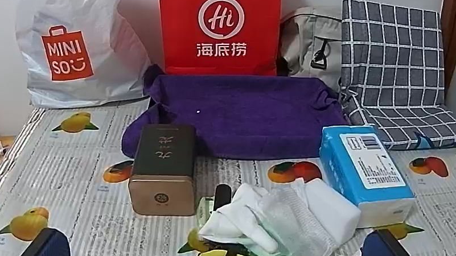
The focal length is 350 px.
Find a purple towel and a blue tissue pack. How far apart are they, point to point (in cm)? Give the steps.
Purple towel: pixel (246, 118), depth ≈ 63.5 cm
Blue tissue pack: pixel (360, 166), depth ≈ 44.1 cm
Difference across the image ≈ 15.6 cm
Depth difference = 63.5 - 44.1 = 19.4 cm
Distance = sqrt(difference across the image^2 + depth difference^2) = sqrt(15.6^2 + 19.4^2) = 24.9 cm
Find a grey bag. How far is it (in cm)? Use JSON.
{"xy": [312, 30], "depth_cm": 67.2}
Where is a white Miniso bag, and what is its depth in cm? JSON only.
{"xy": [81, 50], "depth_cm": 56.1}
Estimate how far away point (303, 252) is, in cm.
36.0
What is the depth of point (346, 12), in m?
0.60
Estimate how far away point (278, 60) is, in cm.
73.0
